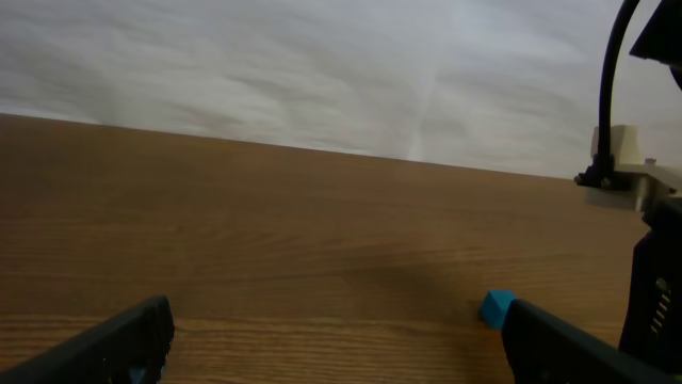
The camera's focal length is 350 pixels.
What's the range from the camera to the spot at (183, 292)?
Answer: 31.3 cm.
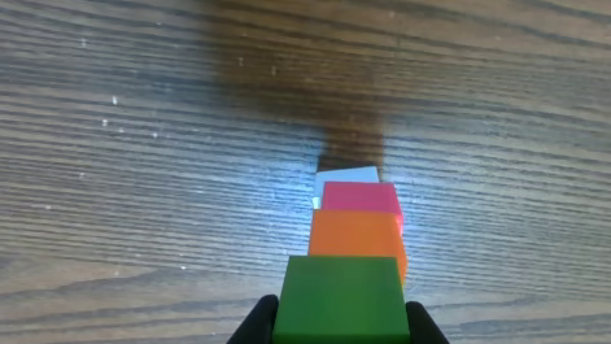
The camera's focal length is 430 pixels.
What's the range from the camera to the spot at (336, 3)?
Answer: 15.7 cm.
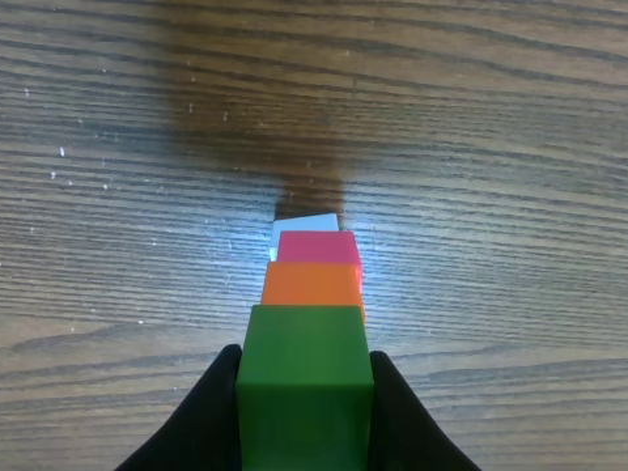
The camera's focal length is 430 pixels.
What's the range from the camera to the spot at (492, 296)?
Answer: 19.1 cm.
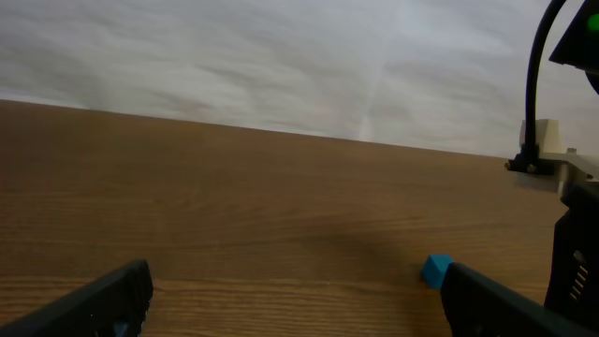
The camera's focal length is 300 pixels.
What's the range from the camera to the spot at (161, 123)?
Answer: 58.6 cm.
